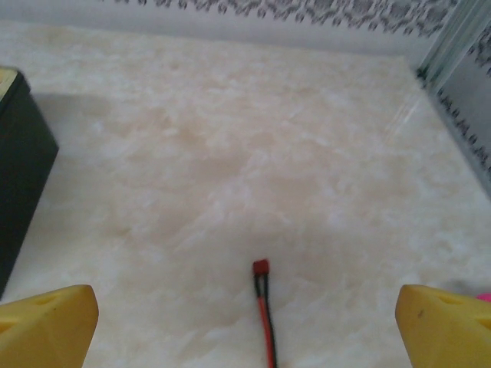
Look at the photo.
checking depth order, pixel 61,327 or pixel 118,247 nearer the camera? Tell me briefly.
The closer one is pixel 61,327.
Say the depth of pixel 274,335. Use millimeters. Tell me briefly.
The camera is 214 millimetres from pixel 274,335.
Not the pixel distance, the real one: how far is pixel 118,247 from pixel 229,347 in millimeters? Tell me briefly.
Best guess: 122 millimetres.
What distance separates pixel 229,347 from the camera in millimeters? Tell me briefly.
I'd estimate 217 millimetres.
Estimate how far pixel 215,329 lies from pixel 274,335 in the physical scene. Use millimeters. Tell me briefly.
Roughly 44 millimetres.
Quick one: depth of pixel 215,329 in millimeters? Tell me briefly.
It's about 223 millimetres away.
How far does pixel 61,327 sit from pixel 28,216 in millimeters? Tell me briefly.
They're about 225 millimetres apart.
How much distance separates the camera from pixel 28,216 in millimeters? Tell me briefly.
Somewhere near 255 millimetres.
